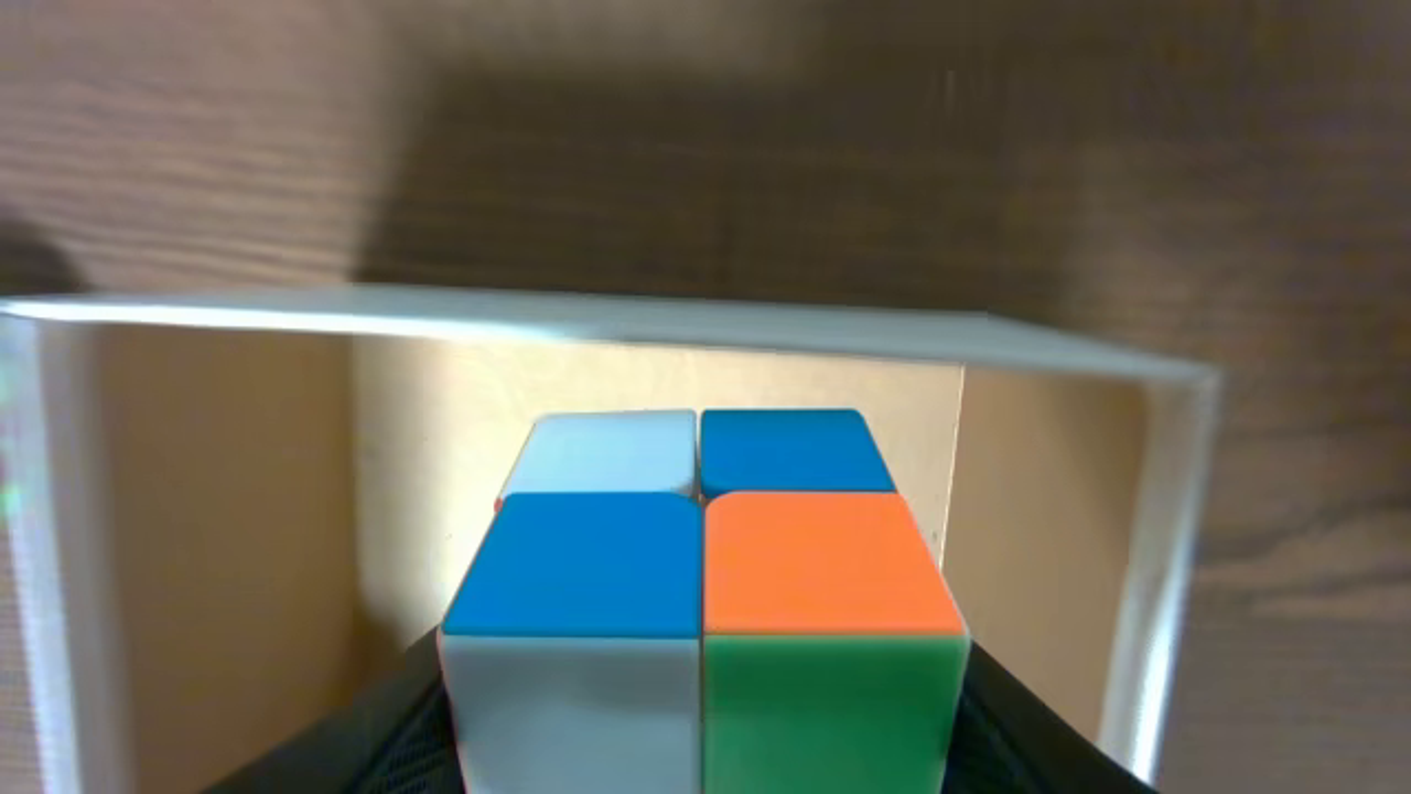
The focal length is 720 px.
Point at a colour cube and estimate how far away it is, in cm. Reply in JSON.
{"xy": [708, 642], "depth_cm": 6.7}
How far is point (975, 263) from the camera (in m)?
0.204
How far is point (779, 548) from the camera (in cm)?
7.8
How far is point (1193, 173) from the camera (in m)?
0.198
